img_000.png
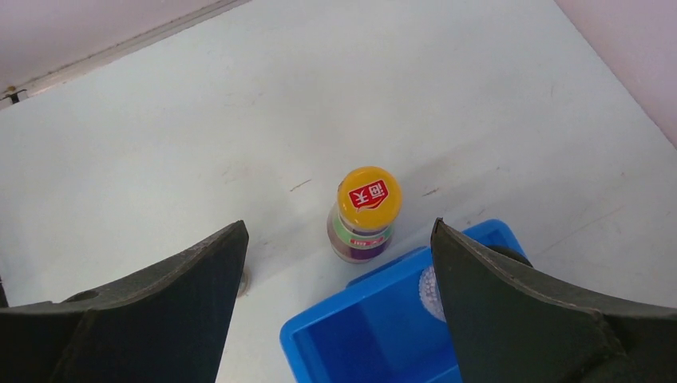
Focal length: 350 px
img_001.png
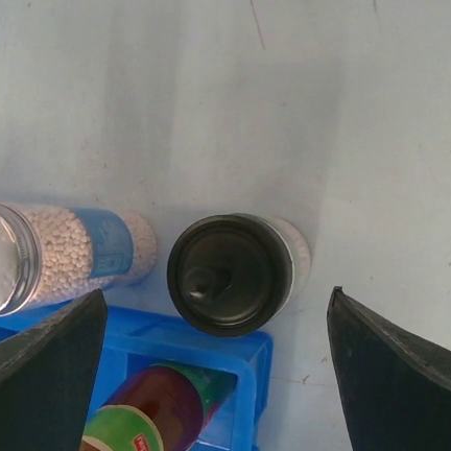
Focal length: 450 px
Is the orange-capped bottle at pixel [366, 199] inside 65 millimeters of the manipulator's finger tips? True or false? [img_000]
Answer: True.
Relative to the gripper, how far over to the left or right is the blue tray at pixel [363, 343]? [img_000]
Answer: About 23 millimeters to the right, I think.
